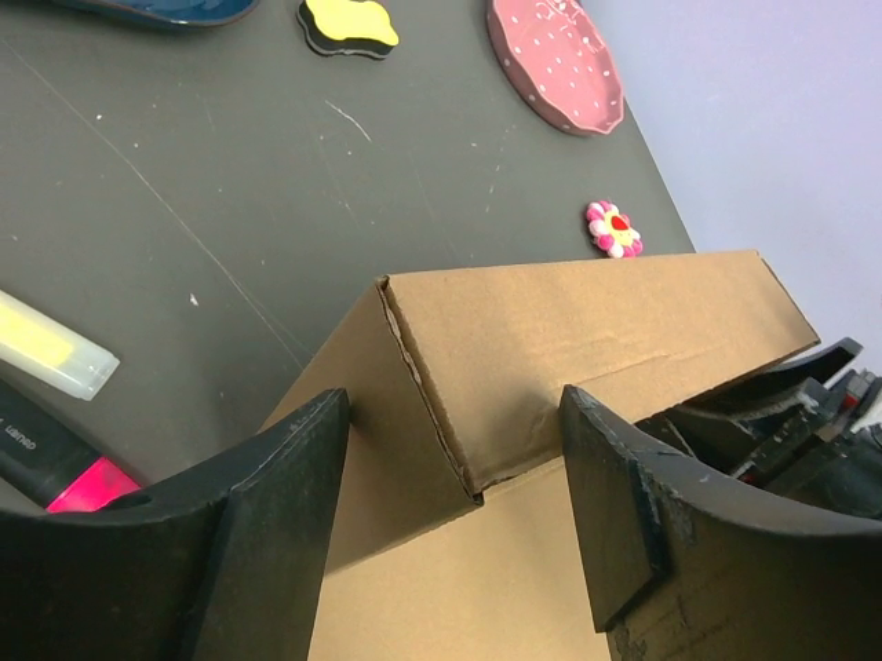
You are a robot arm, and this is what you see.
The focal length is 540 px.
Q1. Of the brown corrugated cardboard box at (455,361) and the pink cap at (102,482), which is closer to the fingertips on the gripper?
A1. The brown corrugated cardboard box.

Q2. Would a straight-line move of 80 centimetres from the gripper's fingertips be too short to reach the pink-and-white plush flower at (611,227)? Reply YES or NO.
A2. NO.

